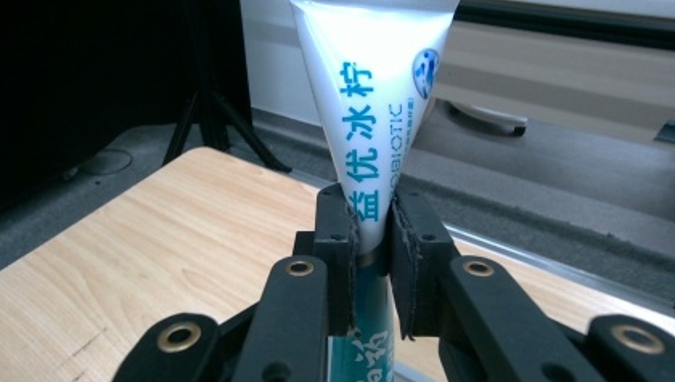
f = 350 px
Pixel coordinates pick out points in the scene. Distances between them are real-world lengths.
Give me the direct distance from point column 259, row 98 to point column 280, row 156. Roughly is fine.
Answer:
1ft
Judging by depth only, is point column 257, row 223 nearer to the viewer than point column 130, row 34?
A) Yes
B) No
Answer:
A)
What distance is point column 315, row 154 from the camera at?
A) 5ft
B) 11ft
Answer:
A)
